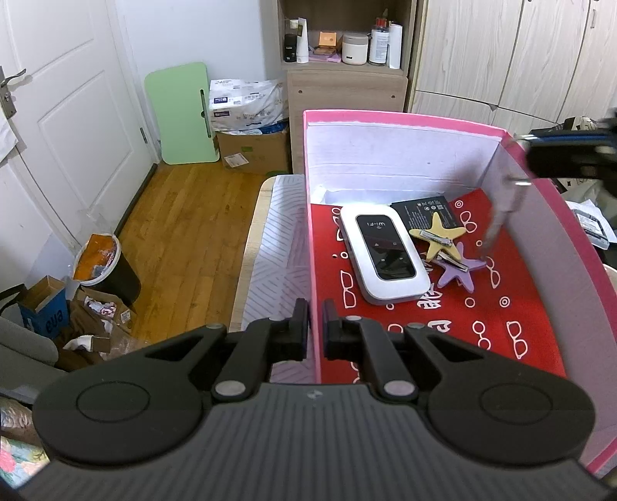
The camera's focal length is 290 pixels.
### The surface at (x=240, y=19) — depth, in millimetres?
Roughly 1014 millimetres.

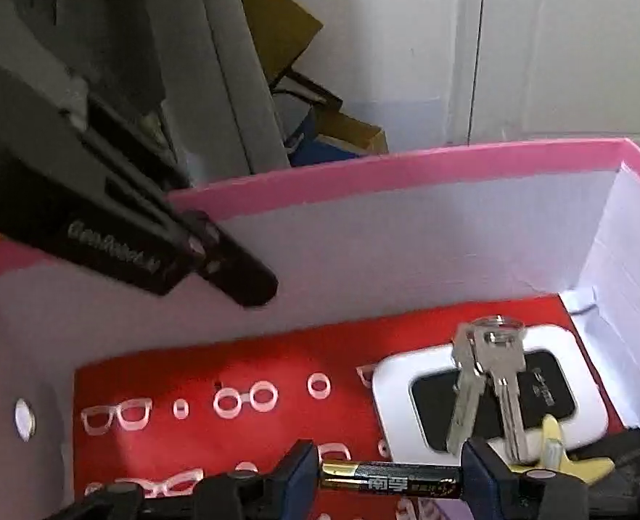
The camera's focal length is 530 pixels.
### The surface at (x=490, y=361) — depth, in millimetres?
Roughly 226 millimetres.

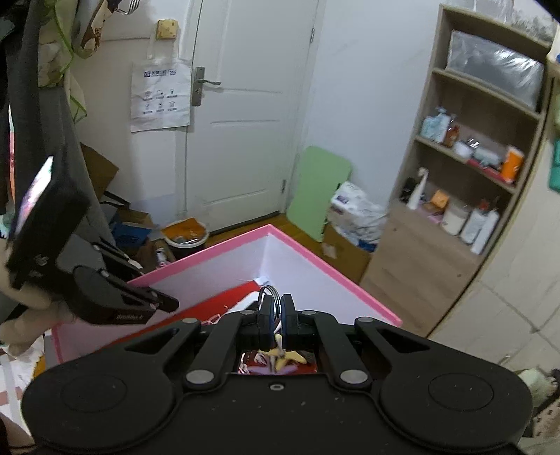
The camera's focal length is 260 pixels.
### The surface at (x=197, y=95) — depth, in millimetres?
Roughly 1086 millimetres.

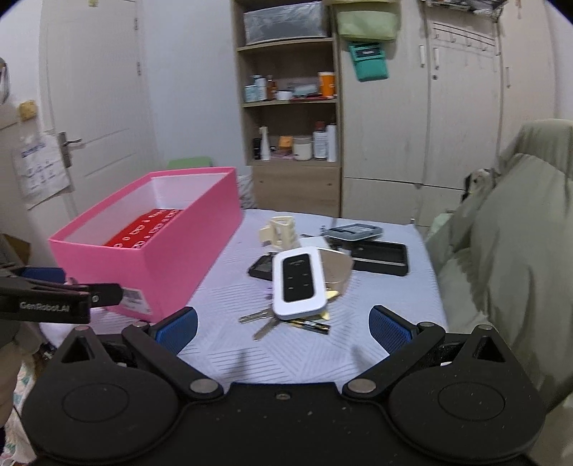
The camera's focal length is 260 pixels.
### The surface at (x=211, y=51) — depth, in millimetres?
Roughly 1310 millimetres.

